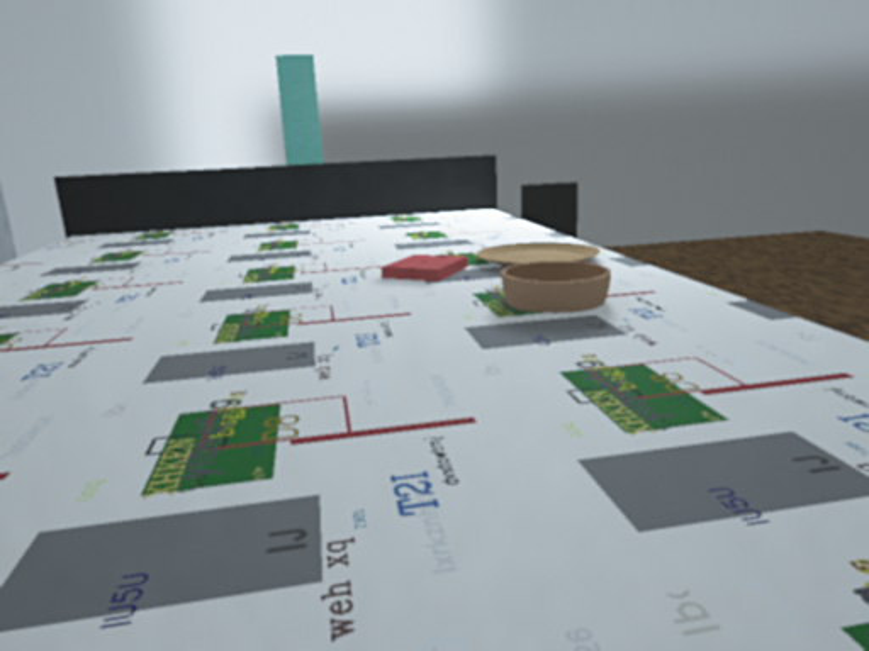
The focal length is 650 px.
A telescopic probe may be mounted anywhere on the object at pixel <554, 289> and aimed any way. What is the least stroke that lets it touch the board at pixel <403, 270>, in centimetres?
Approx. 10.7 cm.
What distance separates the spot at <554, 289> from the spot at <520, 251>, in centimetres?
Approx. 32.3 cm.
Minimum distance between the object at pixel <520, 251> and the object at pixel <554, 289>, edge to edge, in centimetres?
Approx. 8.6 cm.
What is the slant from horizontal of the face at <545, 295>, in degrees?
Approx. 81°.
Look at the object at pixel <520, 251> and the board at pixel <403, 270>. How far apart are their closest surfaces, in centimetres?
Approx. 1.7 cm.
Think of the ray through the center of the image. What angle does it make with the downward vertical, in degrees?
Approx. 74°.
